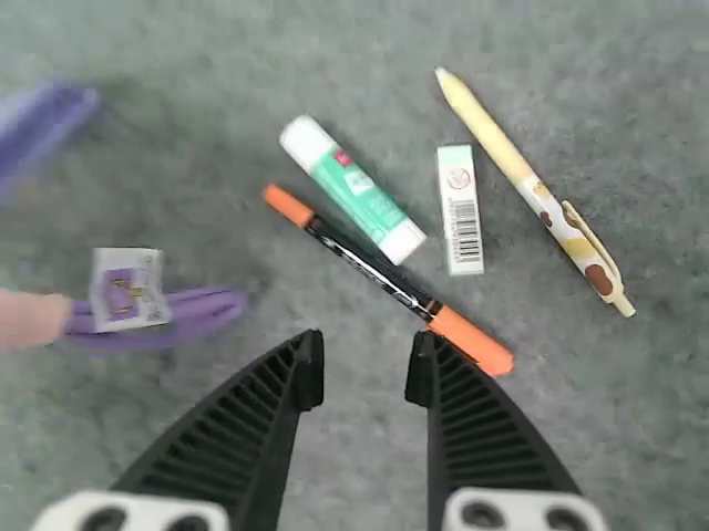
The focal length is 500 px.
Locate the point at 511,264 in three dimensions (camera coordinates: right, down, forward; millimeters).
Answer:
(69, -1, 236)

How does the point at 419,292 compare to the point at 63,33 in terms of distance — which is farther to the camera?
the point at 63,33

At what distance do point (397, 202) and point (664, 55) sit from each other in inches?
5.83

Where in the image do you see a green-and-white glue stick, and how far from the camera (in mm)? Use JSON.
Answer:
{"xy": [352, 189], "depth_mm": 224}

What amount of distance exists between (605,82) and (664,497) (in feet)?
0.637

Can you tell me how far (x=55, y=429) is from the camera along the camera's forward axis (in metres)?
0.240

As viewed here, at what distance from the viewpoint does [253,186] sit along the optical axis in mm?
247

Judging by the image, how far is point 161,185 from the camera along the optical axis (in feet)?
0.819

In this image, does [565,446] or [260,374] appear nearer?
[260,374]

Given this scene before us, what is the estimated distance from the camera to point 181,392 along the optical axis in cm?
23.9

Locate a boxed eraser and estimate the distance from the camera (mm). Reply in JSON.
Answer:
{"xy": [459, 208], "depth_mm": 224}

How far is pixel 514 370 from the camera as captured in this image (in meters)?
0.231

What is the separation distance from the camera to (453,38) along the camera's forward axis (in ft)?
0.819

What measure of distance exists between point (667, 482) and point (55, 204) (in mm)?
318

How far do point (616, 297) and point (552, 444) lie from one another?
7.3 centimetres

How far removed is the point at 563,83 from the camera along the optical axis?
0.800ft

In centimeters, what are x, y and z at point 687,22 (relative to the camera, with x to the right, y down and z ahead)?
(15.8, -12.0, 24.4)

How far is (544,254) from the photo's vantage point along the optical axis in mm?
235

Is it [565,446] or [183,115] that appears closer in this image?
[565,446]
